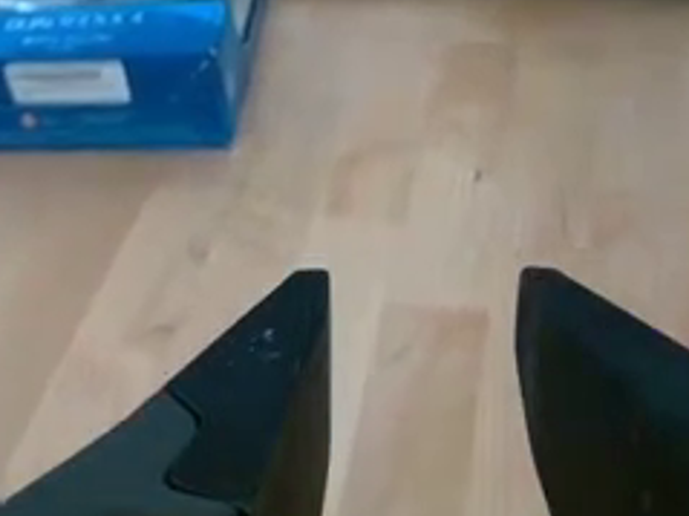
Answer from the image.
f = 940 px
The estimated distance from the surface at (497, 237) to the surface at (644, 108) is 5.3 inches.
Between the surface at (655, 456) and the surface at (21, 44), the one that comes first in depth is the surface at (655, 456).
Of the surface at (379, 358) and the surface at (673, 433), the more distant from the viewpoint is the surface at (379, 358).
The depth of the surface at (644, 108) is 20.9 inches.
